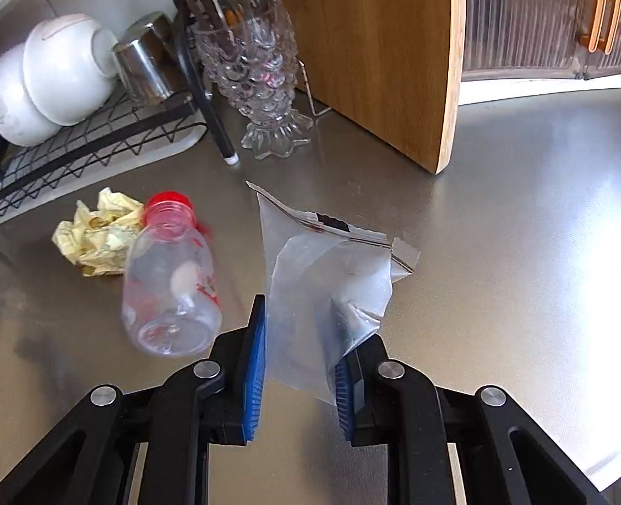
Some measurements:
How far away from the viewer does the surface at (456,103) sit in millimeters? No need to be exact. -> Looking through the camera, the surface at (456,103) is about 192 mm away.
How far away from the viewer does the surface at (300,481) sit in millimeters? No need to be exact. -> Looking through the camera, the surface at (300,481) is about 160 mm away.
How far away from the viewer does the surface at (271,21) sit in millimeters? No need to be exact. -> Looking through the camera, the surface at (271,21) is about 189 mm away.
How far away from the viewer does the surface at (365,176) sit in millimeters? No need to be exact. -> Looking through the camera, the surface at (365,176) is about 259 mm away.
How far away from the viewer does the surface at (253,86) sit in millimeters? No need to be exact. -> Looking through the camera, the surface at (253,86) is about 226 mm away.
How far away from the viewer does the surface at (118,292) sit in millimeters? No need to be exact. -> Looking through the camera, the surface at (118,292) is about 243 mm away.
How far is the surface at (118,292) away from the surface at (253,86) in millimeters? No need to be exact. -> As the crow flies, the surface at (118,292) to the surface at (253,86) is 194 mm.
